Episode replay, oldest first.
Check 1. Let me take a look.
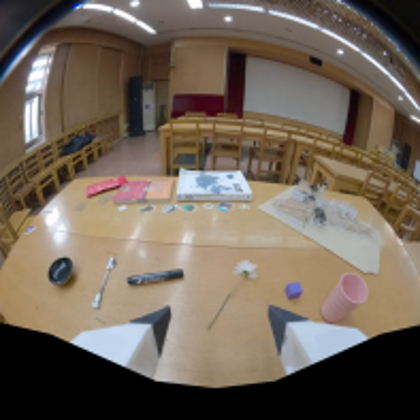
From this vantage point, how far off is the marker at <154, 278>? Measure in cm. That's 39.1 cm.
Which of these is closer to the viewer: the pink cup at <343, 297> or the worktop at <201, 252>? Pretty sure it's the pink cup.
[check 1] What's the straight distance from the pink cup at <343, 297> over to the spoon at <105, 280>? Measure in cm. Around 53.0 cm, point to point.
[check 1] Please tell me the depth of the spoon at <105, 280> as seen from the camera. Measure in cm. 37.9 cm, roughly.
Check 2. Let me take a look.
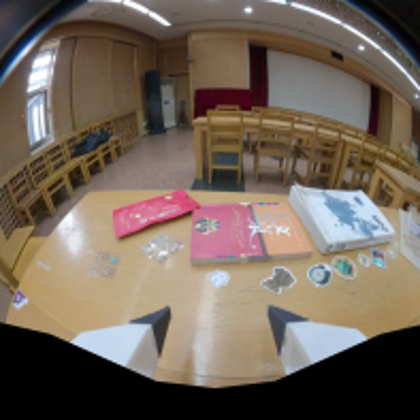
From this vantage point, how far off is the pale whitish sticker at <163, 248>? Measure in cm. Close to 34.8 cm.
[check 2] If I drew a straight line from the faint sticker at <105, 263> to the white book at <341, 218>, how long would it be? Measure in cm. Straight line: 52.3 cm.
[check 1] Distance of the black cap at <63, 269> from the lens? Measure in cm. Around 36.1 cm.
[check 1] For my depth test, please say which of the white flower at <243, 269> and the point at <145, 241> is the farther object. The point at <145, 241> sits farther back.
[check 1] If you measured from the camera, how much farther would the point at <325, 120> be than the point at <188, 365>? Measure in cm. Just about 533.4 cm.
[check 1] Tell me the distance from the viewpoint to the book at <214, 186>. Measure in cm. 72.9 cm, roughly.
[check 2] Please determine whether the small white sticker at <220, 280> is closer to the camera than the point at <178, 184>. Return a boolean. true
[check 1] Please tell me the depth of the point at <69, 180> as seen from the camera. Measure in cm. 261.5 cm, roughly.
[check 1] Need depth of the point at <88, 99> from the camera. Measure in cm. Somewhere near 289.5 cm.
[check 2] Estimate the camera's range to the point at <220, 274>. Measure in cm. About 29.6 cm from the camera.
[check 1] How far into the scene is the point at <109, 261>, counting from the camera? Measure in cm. Somewhere near 42.7 cm.
